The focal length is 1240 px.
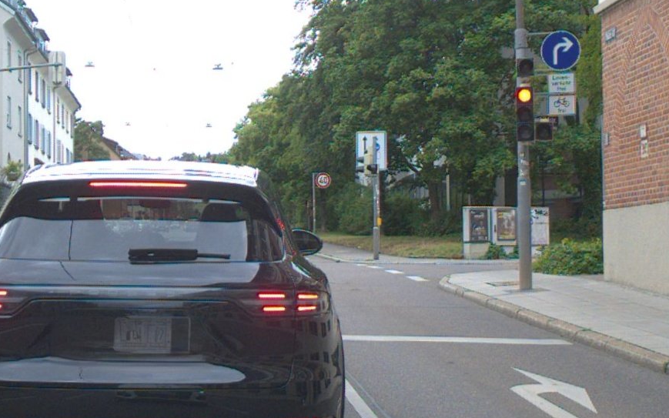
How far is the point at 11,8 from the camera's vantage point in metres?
67.1

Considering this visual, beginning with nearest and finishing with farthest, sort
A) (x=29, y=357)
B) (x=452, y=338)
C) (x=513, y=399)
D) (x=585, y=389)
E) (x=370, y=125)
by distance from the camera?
(x=29, y=357)
(x=513, y=399)
(x=585, y=389)
(x=452, y=338)
(x=370, y=125)

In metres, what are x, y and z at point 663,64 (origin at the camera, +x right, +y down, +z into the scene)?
(4.63, -1.96, 18.03)

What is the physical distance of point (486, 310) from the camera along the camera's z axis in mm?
17798

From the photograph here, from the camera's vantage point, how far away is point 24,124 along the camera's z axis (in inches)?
2942

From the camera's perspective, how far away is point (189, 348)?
5.25m

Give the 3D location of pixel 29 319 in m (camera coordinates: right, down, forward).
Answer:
(-1.28, 0.45, 5.16)

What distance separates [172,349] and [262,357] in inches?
15.9

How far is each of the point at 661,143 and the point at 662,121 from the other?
0.31 m

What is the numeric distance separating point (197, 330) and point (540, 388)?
226 inches

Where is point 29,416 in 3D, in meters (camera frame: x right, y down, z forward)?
(-1.31, 0.85, 5.26)

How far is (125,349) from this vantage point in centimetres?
521

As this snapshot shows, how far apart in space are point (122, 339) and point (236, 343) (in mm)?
490

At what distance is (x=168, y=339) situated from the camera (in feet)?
17.4

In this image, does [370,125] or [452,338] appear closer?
[452,338]

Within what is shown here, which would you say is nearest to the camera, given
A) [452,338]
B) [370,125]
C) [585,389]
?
[585,389]

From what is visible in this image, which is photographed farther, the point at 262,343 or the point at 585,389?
the point at 585,389

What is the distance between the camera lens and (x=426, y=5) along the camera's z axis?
42659mm

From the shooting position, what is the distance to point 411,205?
204 ft

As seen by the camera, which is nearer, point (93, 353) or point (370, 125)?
point (93, 353)

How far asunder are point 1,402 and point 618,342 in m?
9.11

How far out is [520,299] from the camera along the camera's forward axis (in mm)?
18193

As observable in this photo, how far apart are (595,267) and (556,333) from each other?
8259mm
